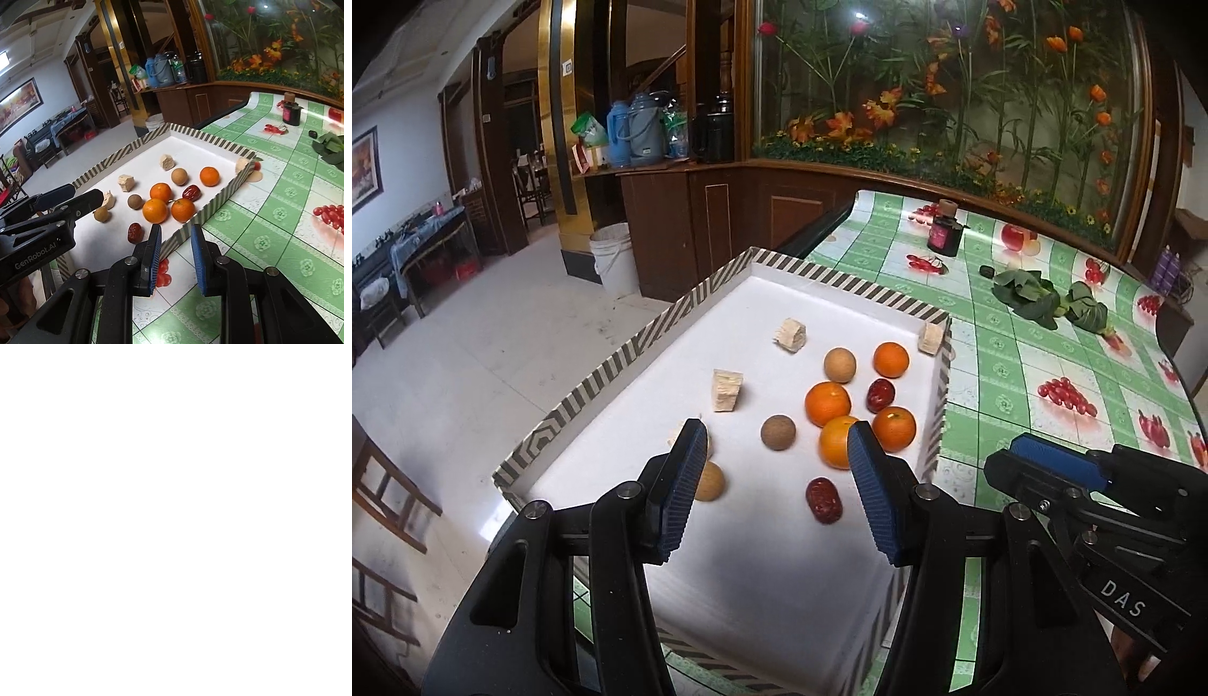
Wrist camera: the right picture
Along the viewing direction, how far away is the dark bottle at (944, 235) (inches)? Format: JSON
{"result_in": 18.7}
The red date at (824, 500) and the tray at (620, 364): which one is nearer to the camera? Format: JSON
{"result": "red date"}
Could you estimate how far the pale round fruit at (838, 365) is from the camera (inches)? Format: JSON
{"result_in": 9.8}
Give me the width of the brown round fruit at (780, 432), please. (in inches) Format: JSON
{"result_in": 0.9}
